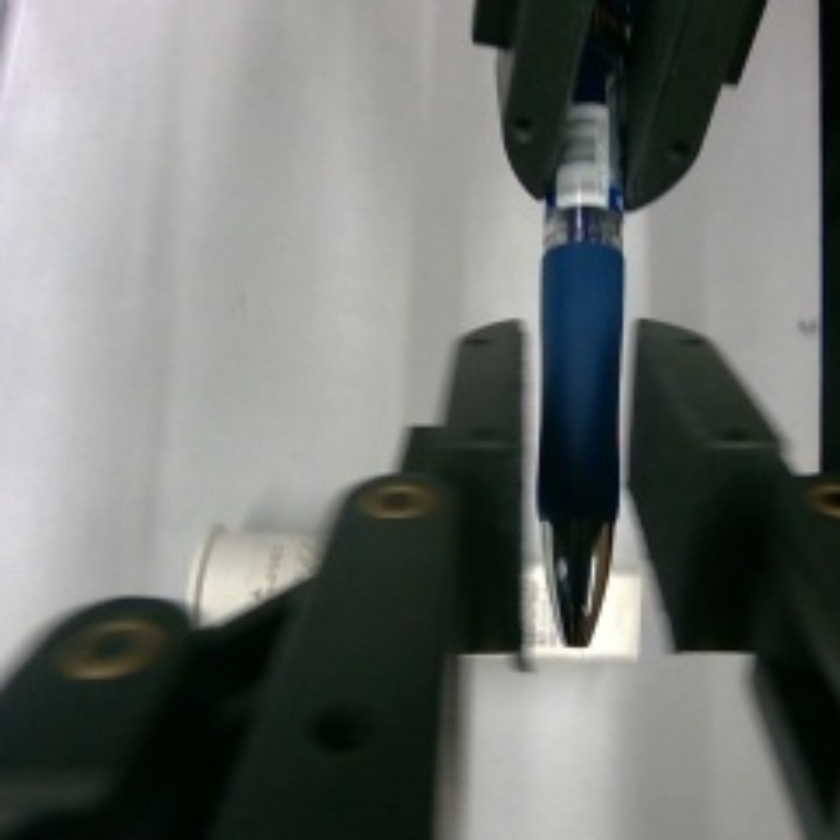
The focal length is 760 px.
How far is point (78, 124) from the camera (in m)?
0.176
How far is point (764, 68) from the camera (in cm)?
19.6
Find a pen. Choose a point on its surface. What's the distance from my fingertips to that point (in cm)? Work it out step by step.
Where the fingertips would meet: at (593, 463), depth ≈ 11.2 cm
Pen: at (579, 481), depth ≈ 9.3 cm
Ahead = object depth - fingertip depth = 9.3 - 11.2 = -1.9 cm
Right of the fingertips ≈ -0.4 cm
Down from the fingertips ≈ 0.1 cm
Straight-line distance = sqrt(ahead^2 + right^2 + down^2) = sqrt((-1.9)^2 + (-0.4)^2 + 0.1^2) = 1.9 cm
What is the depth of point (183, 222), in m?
0.176
